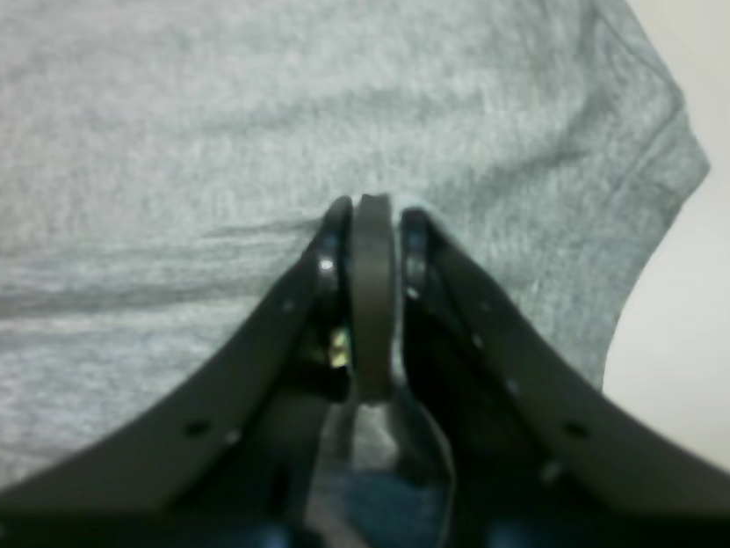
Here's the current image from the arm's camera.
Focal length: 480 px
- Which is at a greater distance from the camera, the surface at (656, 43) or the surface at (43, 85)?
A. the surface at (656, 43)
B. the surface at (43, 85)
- B
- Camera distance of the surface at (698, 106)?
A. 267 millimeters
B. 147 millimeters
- B
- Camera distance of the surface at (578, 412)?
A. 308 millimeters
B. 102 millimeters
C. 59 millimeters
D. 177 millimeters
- C
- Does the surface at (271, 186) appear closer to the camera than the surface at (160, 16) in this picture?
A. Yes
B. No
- A
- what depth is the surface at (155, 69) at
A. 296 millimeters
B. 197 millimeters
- B
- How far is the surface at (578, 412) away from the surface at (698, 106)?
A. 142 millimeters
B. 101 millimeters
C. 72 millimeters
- A
